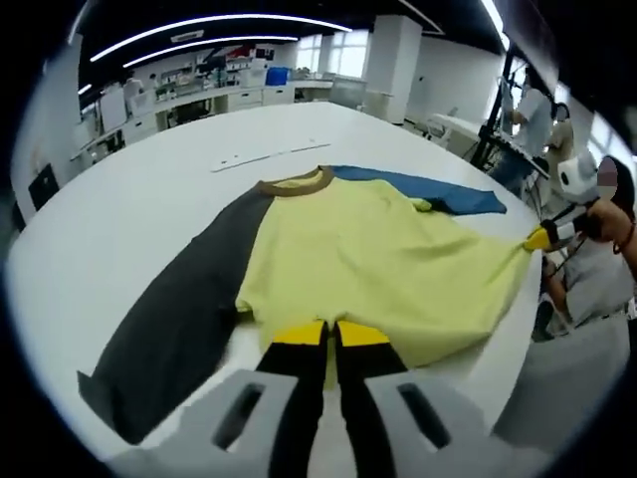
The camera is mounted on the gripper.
the surface at (x=481, y=121) distance from viewpoint: 285.7cm
the surface at (x=355, y=236) depth: 26.8cm
the surface at (x=434, y=300) camera range: 20.7cm
the surface at (x=288, y=106) camera range: 89.3cm
the surface at (x=369, y=201) depth: 32.7cm
the surface at (x=342, y=348) distance to camera: 8.6cm
depth of the surface at (x=343, y=323): 11.1cm
